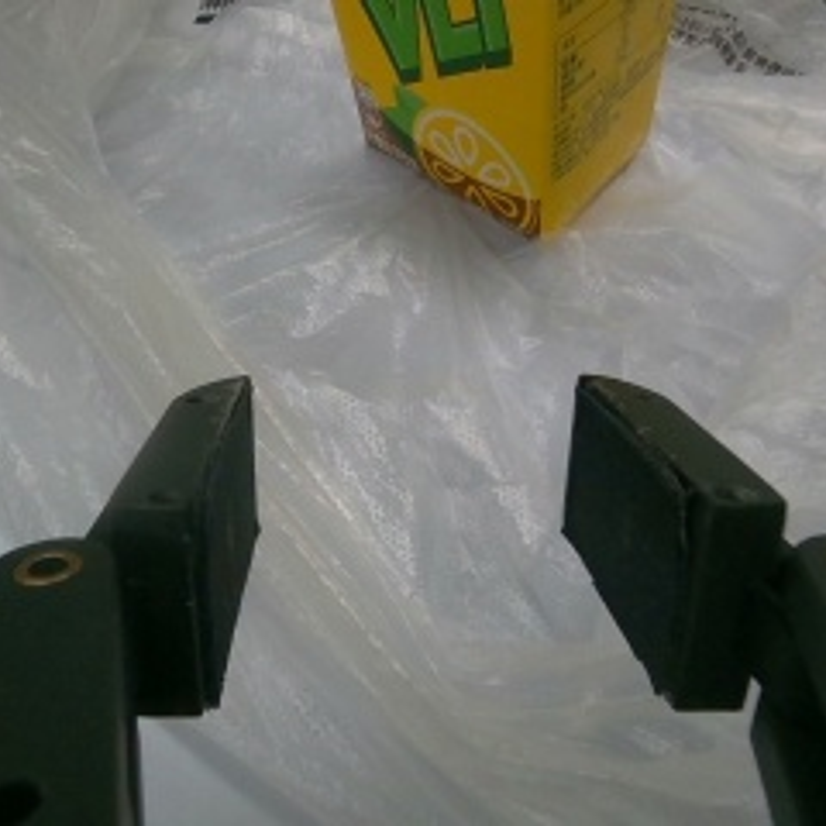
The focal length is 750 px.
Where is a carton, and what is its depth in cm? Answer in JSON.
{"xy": [500, 94], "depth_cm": 14.7}
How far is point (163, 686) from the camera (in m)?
0.075
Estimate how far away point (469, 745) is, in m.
0.135
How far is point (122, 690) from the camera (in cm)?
5.5
